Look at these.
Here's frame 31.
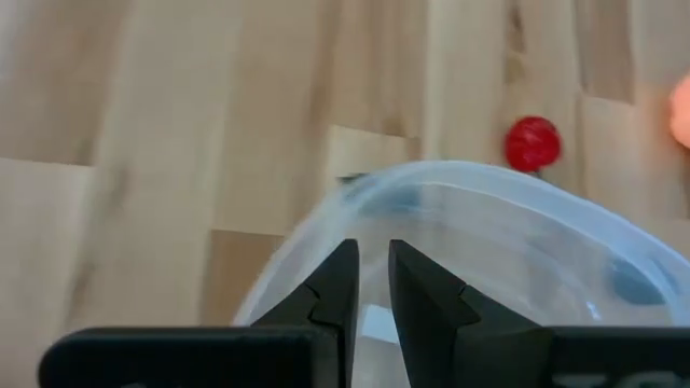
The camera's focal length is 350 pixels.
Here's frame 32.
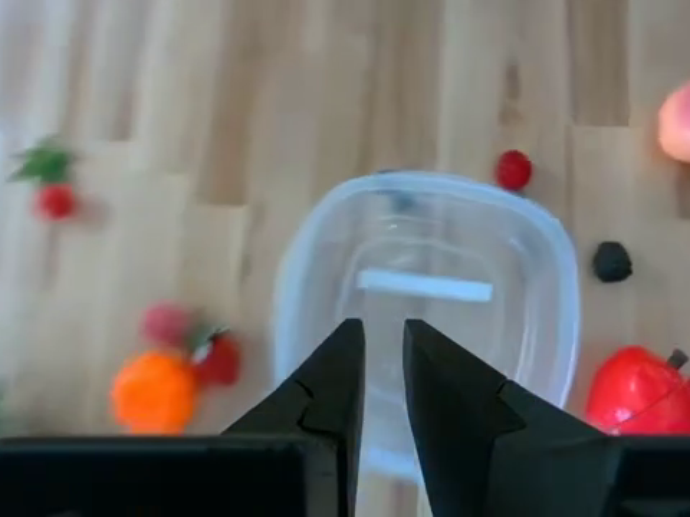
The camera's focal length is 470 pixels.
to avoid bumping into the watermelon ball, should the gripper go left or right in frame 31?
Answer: left
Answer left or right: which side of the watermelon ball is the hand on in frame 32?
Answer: right
